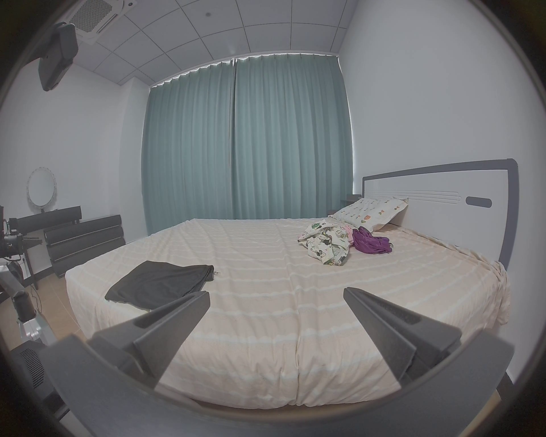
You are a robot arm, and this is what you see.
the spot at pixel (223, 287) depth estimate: 41.5 cm
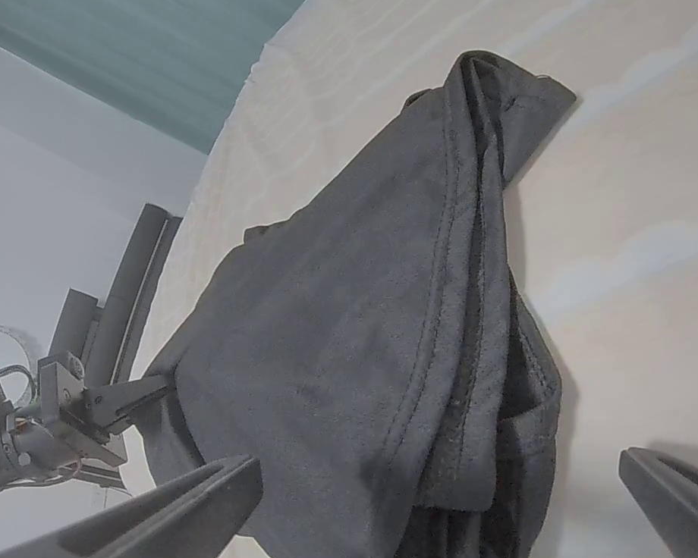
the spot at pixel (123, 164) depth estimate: 219.9 cm
